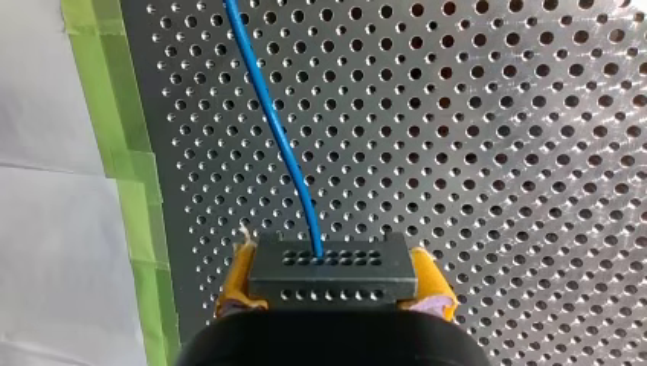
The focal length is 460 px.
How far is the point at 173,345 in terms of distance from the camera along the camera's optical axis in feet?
1.535

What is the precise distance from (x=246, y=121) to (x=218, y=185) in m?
0.062

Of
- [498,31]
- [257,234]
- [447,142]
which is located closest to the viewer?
[498,31]

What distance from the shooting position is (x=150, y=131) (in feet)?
1.234

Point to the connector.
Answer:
(333, 264)

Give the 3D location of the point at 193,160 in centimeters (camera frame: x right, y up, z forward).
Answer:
(-10.9, 2.9, 37.8)

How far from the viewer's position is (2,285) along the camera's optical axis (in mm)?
511

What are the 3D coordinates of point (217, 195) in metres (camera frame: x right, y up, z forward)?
(-0.091, 0.000, 0.388)

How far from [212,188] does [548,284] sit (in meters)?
0.279

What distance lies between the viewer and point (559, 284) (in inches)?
13.93

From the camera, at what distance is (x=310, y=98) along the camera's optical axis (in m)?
0.337

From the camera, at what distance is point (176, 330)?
459mm

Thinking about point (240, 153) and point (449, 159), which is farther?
point (240, 153)

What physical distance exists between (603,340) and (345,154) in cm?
25.5

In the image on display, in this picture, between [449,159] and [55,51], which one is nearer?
[449,159]

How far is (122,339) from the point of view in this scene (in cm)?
48.7

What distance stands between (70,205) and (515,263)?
15.41 inches

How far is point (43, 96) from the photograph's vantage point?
38.6 centimetres
